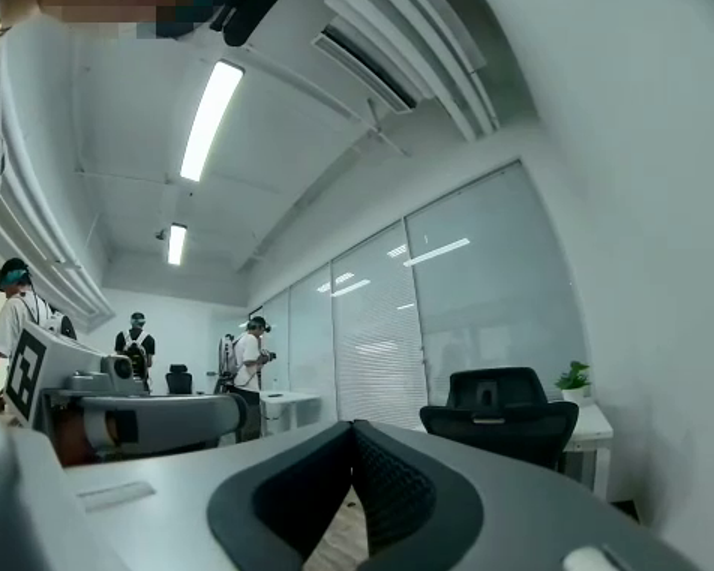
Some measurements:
**Depth estimate for point x=413, y=168, please.
[A] 12.0 feet
[B] 7.2 feet
[C] 4.3 feet
[D] 20.2 feet**
[B] 7.2 feet

**Checking: how far is point x=536, y=282 from my camera right now?
[A] 8.5 feet
[B] 4.1 feet**
[B] 4.1 feet

**Which one is farther, camera-wise: point x=303, y=255 or point x=317, y=358?
[A] point x=317, y=358
[B] point x=303, y=255**
[B] point x=303, y=255

